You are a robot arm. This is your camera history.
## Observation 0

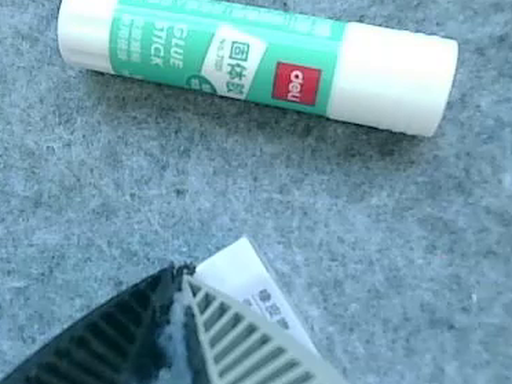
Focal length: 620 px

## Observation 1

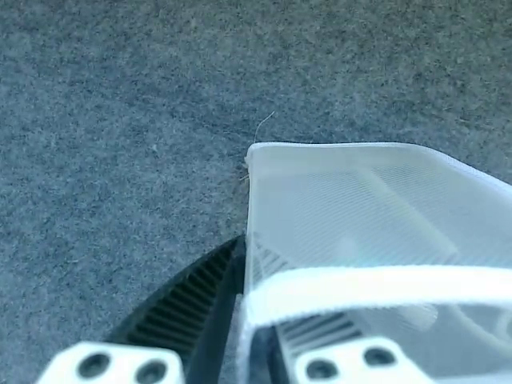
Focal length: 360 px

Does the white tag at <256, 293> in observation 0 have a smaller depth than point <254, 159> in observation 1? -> yes
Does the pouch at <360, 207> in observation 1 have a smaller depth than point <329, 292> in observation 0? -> no
